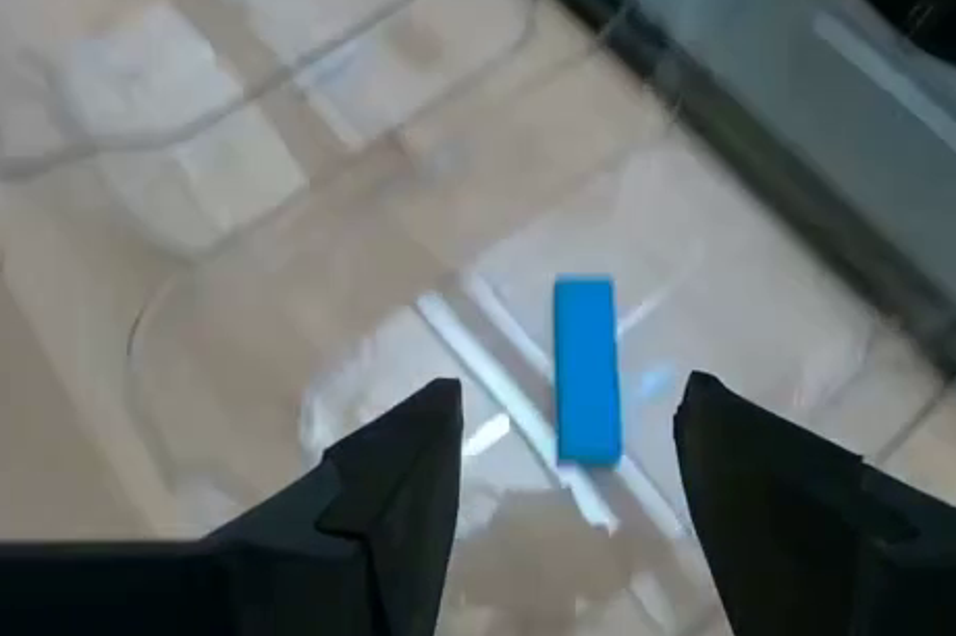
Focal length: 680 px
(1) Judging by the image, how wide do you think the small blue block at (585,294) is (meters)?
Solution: 0.025 meters
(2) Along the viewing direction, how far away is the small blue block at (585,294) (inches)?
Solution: 11.2 inches
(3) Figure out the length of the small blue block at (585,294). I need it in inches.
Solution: 3.0 inches
